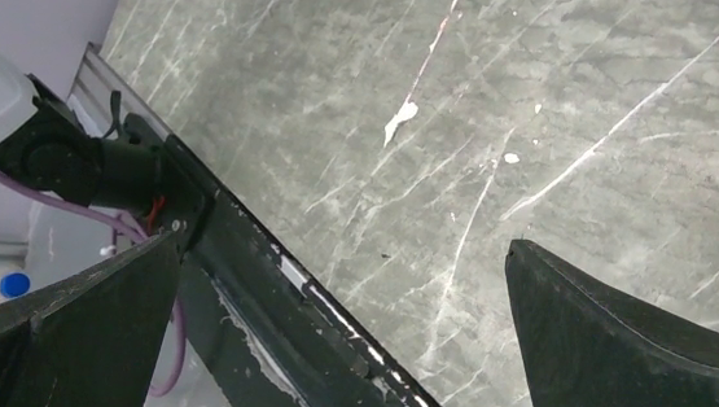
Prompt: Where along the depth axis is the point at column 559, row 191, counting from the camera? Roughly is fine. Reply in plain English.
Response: Seen from the camera, the point at column 559, row 191 lies at a depth of 28 centimeters.

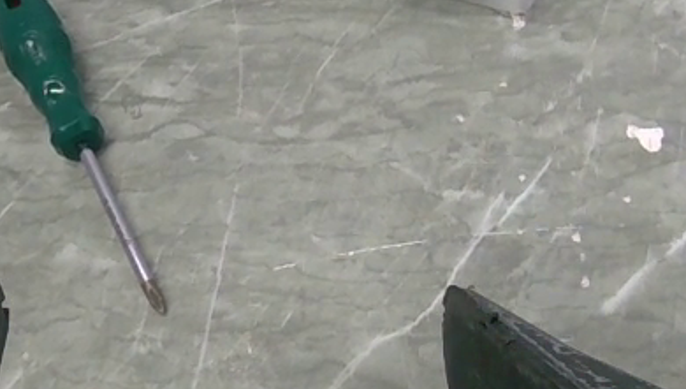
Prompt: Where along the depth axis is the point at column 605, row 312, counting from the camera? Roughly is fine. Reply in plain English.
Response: Seen from the camera, the point at column 605, row 312 lies at a depth of 24 centimeters.

